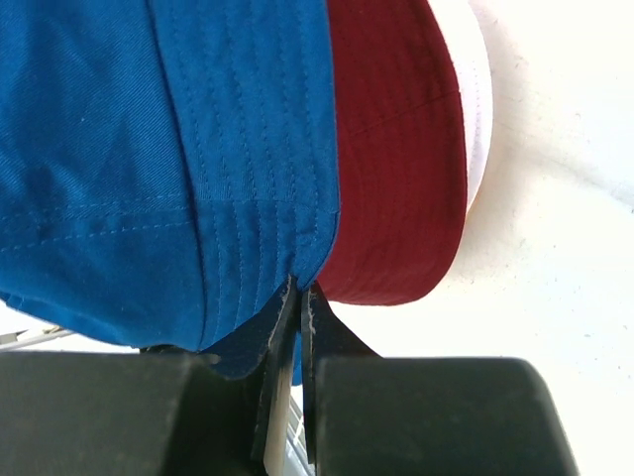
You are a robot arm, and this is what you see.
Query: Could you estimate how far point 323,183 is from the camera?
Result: I'd say 12.8 centimetres.
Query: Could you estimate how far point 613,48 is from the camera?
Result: I'd say 18.2 centimetres.
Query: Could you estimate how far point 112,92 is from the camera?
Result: I'd say 12.2 centimetres.
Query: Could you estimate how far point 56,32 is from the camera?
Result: I'd say 11.8 centimetres.
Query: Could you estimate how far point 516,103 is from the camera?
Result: I'd say 22.2 centimetres.
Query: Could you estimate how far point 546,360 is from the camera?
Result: I'd say 22.8 centimetres.
